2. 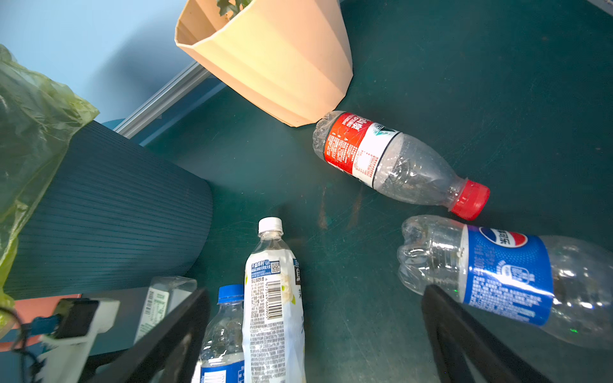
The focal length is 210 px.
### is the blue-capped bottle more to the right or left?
right

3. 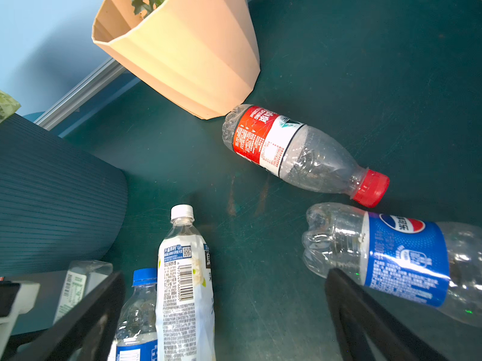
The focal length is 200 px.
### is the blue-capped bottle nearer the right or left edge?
right

